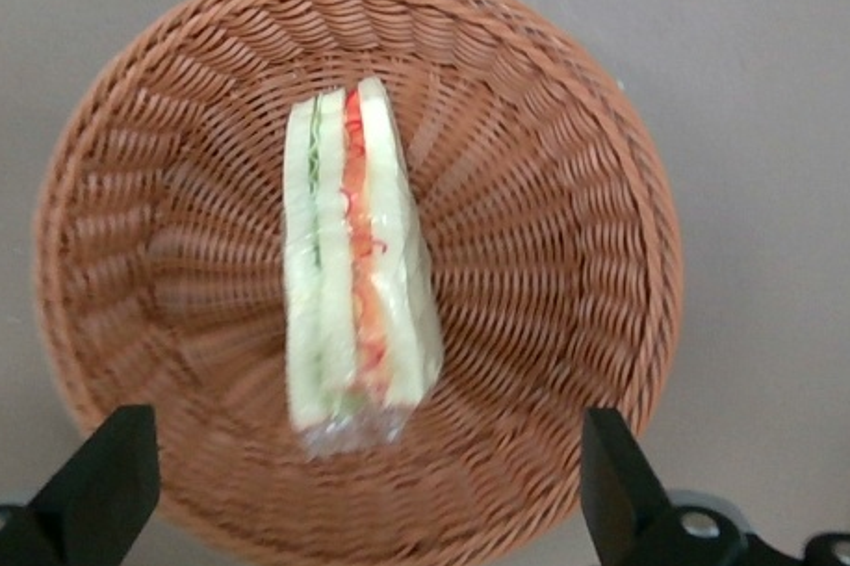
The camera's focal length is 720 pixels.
How far are the fingers' ends from the basket at pixel 572,288?
8.5 inches
